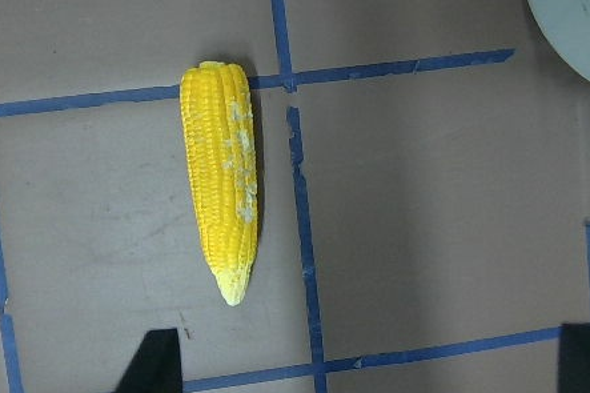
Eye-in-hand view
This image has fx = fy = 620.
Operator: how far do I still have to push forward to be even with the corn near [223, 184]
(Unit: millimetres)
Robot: 292 millimetres forward.
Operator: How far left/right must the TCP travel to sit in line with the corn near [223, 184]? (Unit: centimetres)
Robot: For the corn near [223, 184]: 8.1 centimetres left.
